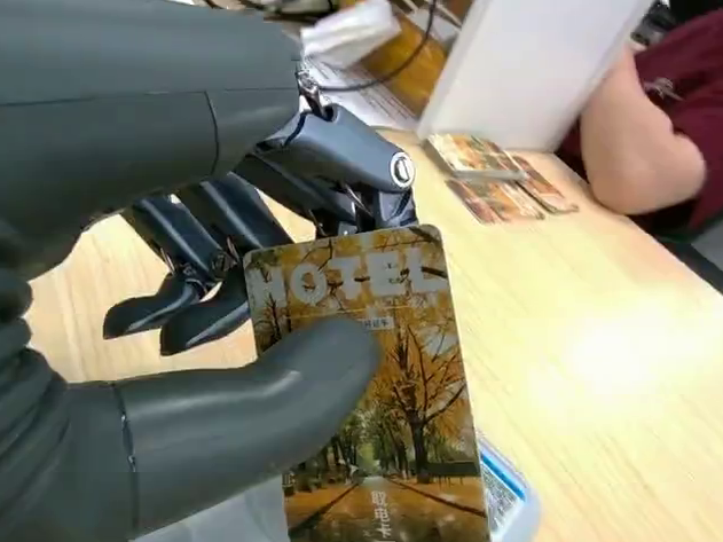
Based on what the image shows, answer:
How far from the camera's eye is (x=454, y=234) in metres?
0.32

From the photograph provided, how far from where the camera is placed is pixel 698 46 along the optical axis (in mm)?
524

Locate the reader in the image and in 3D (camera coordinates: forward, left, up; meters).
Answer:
[503,500], at (0.165, -0.048, -0.078)

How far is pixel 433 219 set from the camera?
326 millimetres

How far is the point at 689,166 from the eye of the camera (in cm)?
44.2

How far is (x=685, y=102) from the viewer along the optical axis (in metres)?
0.48

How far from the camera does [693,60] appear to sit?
0.52 m

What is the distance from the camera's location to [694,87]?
19.79 inches

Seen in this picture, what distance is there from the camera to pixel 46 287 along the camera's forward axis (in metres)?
0.19

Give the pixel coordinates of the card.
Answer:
(415,379)
